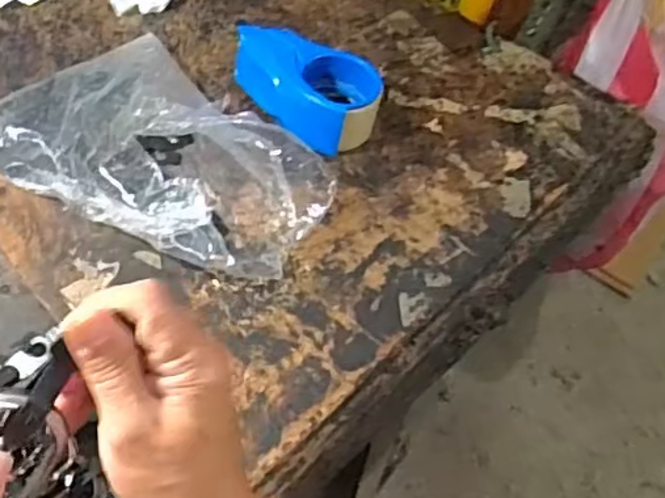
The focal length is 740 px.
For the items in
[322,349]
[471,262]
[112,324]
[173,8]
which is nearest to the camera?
[112,324]

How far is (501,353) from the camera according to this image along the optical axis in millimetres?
1459

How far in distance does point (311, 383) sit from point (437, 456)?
0.837 meters

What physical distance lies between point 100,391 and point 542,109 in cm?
58.0

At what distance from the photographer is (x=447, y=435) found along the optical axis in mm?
1370

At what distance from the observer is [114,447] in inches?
11.95

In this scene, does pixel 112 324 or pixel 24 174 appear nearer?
pixel 112 324

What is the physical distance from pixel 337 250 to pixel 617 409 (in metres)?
1.022

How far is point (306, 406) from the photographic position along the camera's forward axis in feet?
1.814

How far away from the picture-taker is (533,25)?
81.2 centimetres

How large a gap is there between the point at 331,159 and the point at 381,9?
0.771 feet

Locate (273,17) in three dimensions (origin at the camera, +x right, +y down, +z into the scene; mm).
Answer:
(-68, -258, 810)

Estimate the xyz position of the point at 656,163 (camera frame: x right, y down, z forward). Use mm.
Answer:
(345, -97, 890)

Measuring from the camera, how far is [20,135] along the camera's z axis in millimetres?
627

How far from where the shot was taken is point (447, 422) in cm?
137.7

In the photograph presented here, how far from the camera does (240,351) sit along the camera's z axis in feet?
1.863

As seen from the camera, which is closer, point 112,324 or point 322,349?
point 112,324

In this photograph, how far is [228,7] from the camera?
0.810 m

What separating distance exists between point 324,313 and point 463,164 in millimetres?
211

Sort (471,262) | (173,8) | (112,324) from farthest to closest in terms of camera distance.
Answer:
(173,8) > (471,262) > (112,324)

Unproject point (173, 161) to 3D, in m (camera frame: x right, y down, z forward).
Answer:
(-0.152, -0.083, 0.682)

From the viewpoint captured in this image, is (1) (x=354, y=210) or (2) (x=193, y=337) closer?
(2) (x=193, y=337)

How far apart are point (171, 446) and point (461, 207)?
43.3 centimetres
